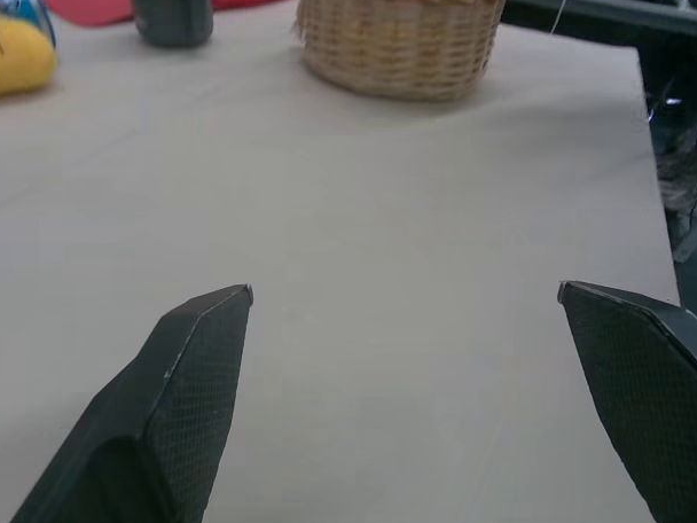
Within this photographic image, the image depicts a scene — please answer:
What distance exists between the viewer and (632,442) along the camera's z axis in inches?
2.97

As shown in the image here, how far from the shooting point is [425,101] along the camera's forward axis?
430 mm

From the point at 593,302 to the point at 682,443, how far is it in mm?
32

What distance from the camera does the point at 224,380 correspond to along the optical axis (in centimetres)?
8.2

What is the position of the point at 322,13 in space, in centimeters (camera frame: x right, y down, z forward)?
(-2.2, -21.3, 38.8)

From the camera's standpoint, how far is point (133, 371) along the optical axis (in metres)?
0.064

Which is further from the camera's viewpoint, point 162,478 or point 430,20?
point 430,20

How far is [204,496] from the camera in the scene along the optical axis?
7.1cm

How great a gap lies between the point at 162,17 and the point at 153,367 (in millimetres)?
461

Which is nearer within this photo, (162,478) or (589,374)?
(162,478)

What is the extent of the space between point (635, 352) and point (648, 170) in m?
0.380

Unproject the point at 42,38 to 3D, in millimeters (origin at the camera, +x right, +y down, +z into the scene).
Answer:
(-232, -170, 345)

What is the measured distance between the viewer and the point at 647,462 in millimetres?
71

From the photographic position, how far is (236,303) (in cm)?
9.2

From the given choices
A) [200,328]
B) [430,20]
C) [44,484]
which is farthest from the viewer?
[430,20]

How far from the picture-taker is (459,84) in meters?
0.411

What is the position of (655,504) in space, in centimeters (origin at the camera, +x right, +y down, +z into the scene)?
(4.8, 3.8, 7.0)

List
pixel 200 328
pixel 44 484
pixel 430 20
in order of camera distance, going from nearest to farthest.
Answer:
pixel 44 484
pixel 200 328
pixel 430 20

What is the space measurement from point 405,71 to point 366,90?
0.127 ft

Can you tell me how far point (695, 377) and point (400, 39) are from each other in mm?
369

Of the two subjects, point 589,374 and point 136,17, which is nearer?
point 589,374

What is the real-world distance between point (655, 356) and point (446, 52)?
1.215 ft

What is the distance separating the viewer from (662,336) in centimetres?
6.9
